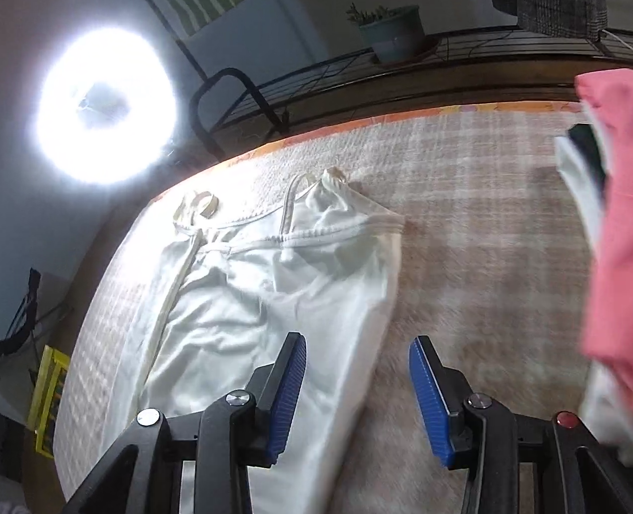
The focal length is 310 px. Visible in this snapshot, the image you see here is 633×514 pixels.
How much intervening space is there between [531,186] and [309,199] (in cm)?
17.1

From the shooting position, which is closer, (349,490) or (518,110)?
(349,490)

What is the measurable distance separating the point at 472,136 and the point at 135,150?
1.779 feet

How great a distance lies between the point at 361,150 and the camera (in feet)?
0.894

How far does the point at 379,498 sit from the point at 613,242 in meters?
0.143

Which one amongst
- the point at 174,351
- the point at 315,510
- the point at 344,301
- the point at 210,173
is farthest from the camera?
the point at 210,173

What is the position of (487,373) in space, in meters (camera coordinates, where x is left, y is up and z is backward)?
(-0.078, -0.055, -0.119)

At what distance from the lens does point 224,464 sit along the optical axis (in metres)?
0.054

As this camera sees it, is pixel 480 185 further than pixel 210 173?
No

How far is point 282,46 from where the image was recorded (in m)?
1.147

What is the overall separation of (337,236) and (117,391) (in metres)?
0.290

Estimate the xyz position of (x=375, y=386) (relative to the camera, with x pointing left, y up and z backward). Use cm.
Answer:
(-2.9, -6.7, -14.5)

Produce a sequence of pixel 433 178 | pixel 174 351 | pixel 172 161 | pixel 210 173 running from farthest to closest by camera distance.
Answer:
pixel 172 161 > pixel 210 173 > pixel 174 351 > pixel 433 178

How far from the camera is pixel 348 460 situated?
0.128 metres

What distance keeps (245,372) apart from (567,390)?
184 millimetres

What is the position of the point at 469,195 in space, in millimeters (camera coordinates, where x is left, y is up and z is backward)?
(-99, 41, -181)

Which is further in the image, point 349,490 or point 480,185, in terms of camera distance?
point 480,185

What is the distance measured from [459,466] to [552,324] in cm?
9.7

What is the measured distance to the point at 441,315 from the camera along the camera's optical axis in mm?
148

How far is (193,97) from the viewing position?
2.682 feet

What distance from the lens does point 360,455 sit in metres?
0.127

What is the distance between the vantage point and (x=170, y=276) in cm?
31.2

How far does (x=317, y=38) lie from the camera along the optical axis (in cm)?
107.9
